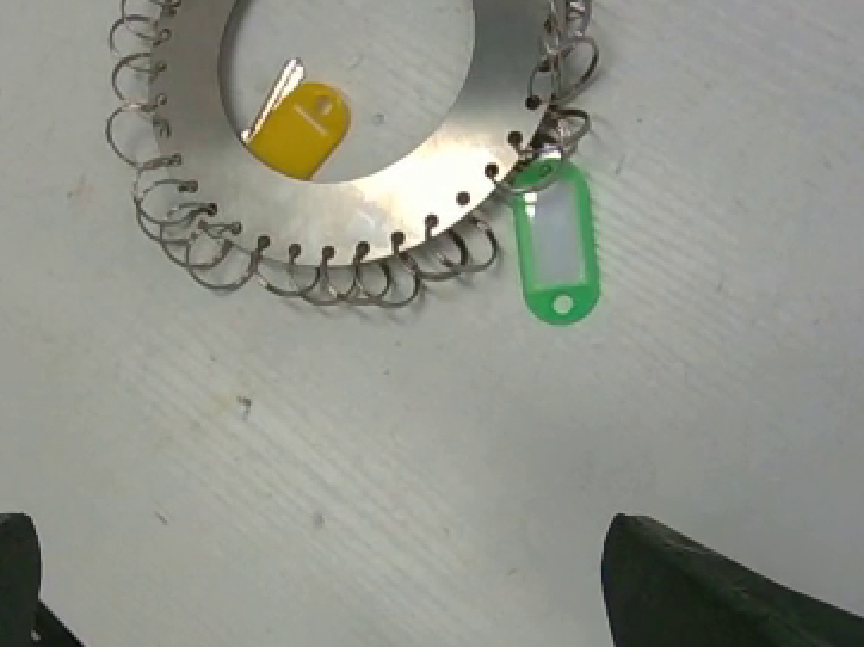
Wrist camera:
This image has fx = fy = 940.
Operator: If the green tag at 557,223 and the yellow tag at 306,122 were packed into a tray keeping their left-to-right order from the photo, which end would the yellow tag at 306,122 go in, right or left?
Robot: left
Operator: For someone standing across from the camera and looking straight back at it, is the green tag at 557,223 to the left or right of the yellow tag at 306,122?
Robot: left
